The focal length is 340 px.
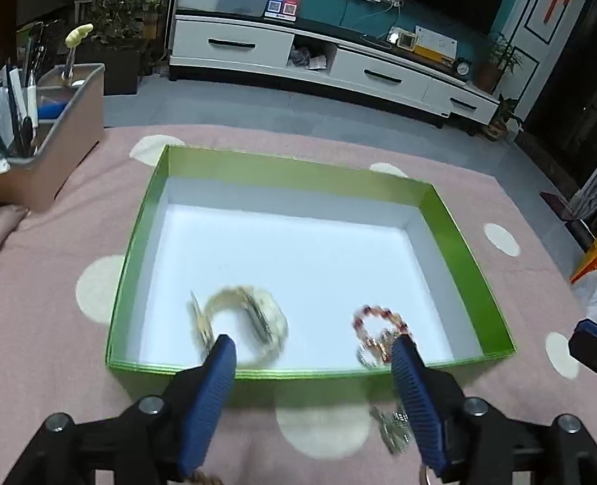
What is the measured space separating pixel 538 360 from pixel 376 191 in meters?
0.277

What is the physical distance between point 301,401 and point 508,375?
0.229 metres

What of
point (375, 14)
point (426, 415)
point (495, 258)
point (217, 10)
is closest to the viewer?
point (426, 415)

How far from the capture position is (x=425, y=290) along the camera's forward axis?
333 mm

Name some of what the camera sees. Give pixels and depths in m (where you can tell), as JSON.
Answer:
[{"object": "cream wristwatch", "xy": [246, 318], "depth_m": 0.263}, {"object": "pen-filled desk organizer", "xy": [54, 148], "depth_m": 0.271}, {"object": "red-and-pale bead bracelet", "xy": [381, 324]}, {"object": "green box", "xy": [312, 374], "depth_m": 0.170}, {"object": "silvery trinket", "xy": [392, 428], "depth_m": 0.222}, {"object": "pink polka-dot tablecloth", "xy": [37, 302], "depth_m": 0.219}]

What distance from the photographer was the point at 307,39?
159.7 cm

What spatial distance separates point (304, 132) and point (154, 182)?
129.1 cm

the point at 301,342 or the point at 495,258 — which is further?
the point at 495,258

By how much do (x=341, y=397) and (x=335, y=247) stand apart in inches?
6.62

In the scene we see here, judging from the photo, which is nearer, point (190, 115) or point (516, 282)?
point (516, 282)

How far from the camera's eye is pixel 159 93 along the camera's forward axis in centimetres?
144.5

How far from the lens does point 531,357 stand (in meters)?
0.303

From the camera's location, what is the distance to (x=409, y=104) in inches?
72.66

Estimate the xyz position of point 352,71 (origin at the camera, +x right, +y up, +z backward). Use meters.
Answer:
(0.287, 0.935, -1.657)

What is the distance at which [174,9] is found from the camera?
4.206ft

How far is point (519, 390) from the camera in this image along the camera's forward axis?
0.270m

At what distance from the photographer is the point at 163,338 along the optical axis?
0.233m

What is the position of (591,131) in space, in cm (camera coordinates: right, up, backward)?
(236.1, 93.7, -186.1)
